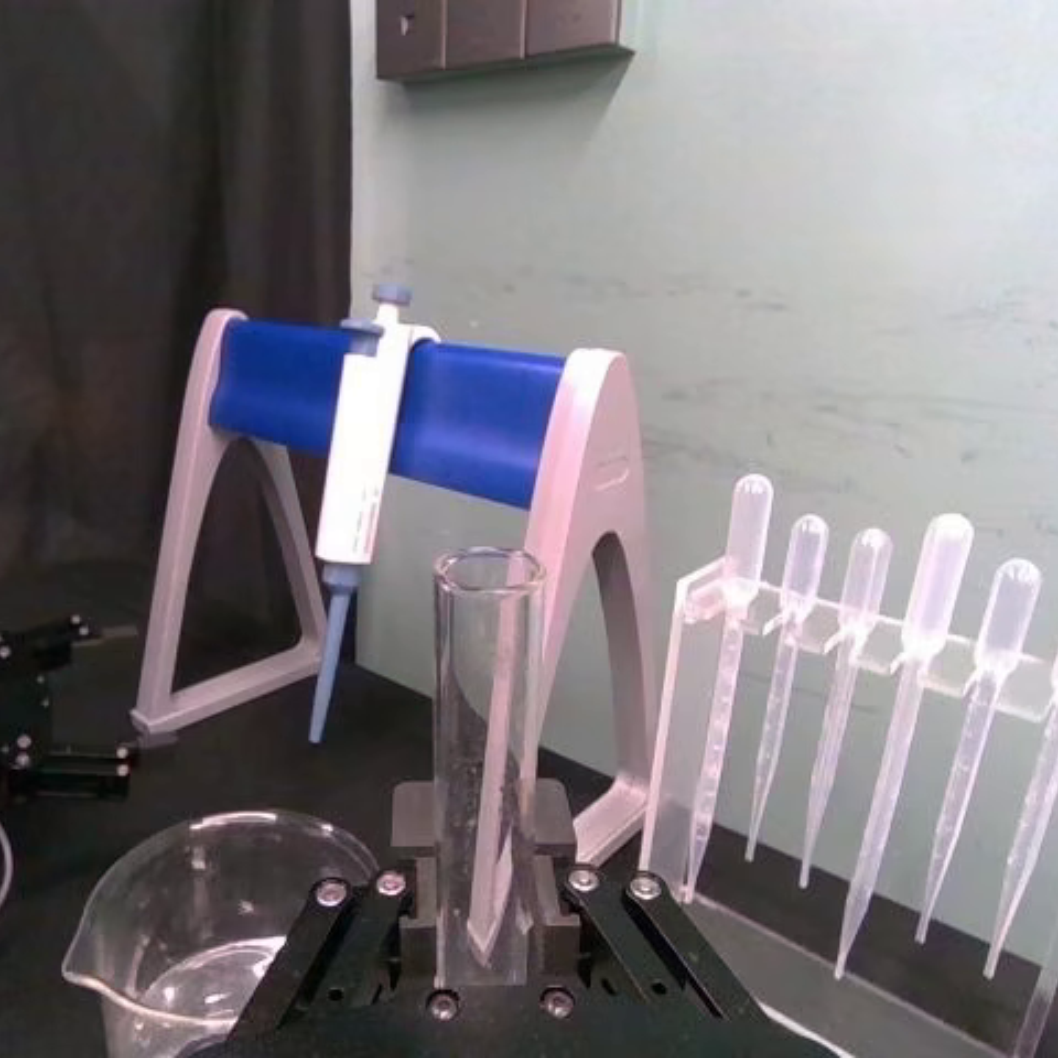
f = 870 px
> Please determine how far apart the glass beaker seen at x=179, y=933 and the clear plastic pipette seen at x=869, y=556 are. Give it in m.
0.285
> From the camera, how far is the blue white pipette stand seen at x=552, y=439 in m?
0.370
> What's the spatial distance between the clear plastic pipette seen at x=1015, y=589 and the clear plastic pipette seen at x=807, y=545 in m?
0.068
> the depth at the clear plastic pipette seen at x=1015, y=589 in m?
0.286
